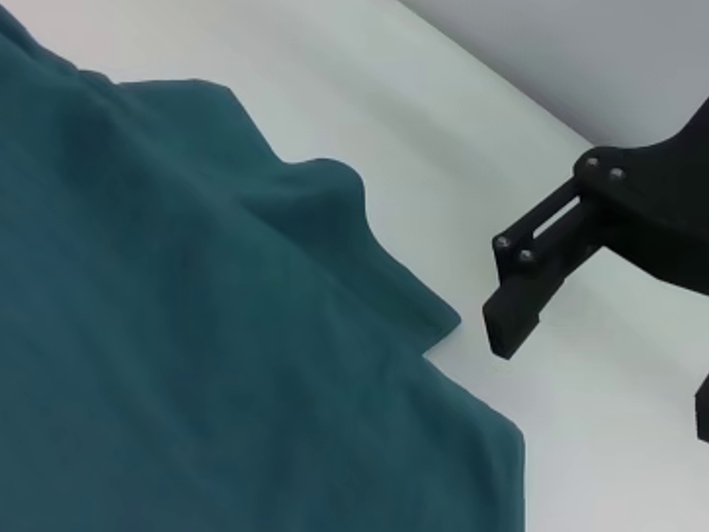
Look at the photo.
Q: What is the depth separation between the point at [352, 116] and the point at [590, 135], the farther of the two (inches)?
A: 7.0 inches.
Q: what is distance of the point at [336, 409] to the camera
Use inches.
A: 16.6 inches.
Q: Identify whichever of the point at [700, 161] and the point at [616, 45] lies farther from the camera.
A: The point at [616, 45].
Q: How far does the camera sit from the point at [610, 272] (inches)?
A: 25.8 inches.
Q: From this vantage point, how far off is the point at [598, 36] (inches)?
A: 30.7 inches.
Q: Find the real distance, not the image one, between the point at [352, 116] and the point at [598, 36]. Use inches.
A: 9.1 inches.
